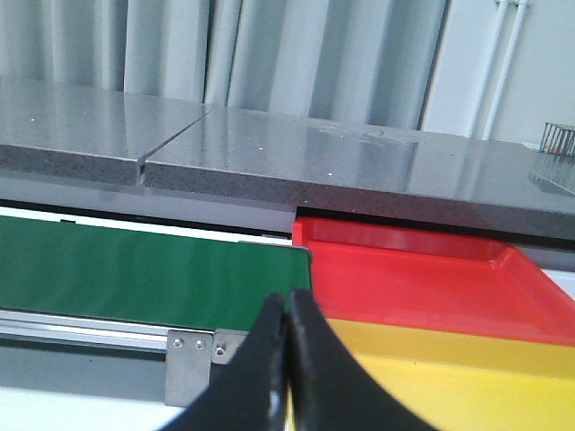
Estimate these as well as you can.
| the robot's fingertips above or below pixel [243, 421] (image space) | above |
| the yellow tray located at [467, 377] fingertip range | 35.8 centimetres |
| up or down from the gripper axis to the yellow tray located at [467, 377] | down |
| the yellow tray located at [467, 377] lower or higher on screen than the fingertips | lower |
